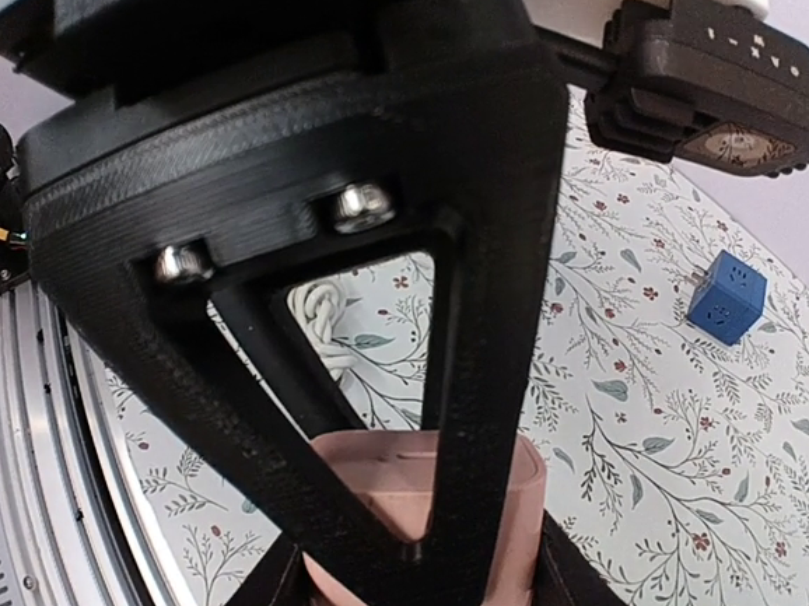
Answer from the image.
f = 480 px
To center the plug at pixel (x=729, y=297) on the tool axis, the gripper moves 290 millimeters to the right and 78 millimeters down.
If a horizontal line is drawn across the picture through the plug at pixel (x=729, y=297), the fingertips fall below it.
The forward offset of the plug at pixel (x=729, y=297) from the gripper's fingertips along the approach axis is 271 millimeters.
